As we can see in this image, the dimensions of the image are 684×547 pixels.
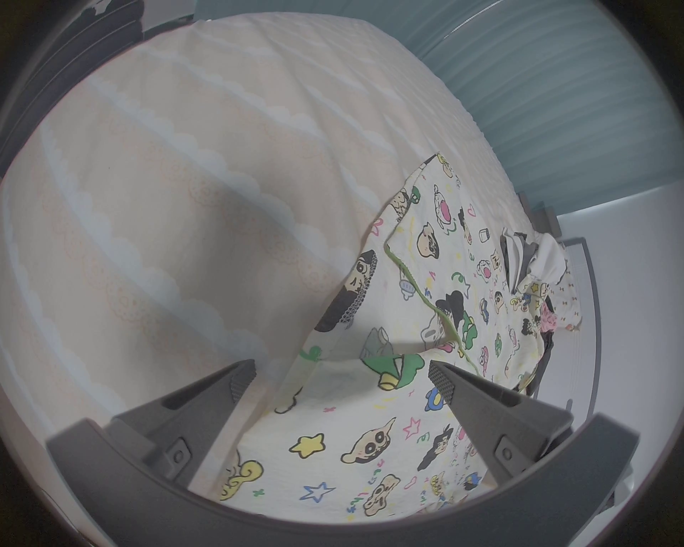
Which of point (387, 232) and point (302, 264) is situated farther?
point (387, 232)

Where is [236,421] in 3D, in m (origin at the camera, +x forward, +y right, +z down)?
(0.079, -0.061, 0.086)

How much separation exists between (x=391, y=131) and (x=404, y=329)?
0.23 metres

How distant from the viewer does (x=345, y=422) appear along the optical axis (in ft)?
0.31

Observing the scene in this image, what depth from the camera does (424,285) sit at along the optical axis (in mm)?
161

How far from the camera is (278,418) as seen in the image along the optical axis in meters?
0.08

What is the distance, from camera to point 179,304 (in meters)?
0.08

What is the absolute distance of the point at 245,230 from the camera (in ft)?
0.33

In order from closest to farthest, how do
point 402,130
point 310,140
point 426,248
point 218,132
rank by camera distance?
point 218,132, point 310,140, point 426,248, point 402,130

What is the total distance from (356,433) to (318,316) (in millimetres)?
83

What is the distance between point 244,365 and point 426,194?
0.770ft

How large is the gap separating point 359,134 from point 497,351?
427 mm

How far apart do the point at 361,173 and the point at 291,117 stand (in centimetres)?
7.9

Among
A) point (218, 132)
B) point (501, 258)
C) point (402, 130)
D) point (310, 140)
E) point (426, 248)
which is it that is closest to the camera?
point (218, 132)

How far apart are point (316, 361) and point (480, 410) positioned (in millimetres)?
85

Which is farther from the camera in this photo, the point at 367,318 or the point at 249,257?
the point at 367,318

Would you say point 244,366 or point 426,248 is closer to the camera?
point 244,366

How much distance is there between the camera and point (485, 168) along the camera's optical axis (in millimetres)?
443

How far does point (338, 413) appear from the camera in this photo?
0.09 m

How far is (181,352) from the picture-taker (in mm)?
74

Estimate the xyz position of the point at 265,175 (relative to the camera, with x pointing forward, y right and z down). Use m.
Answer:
(0.111, -0.052, -0.066)

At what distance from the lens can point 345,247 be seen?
0.13 meters

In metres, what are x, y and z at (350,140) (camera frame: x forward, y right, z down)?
(0.156, 0.009, -0.130)
